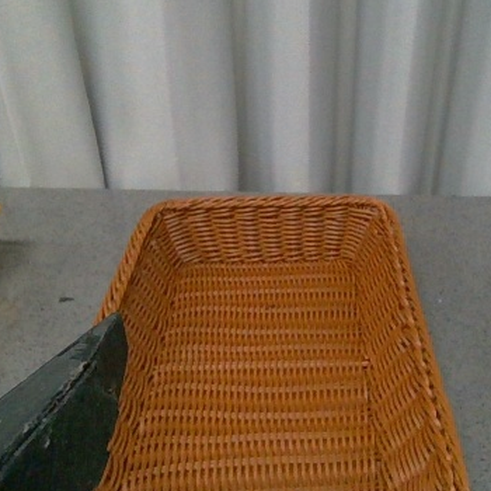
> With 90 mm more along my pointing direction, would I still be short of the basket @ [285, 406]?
Yes.
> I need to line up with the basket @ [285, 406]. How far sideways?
Left 19 mm.
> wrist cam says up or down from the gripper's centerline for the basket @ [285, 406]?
Down.
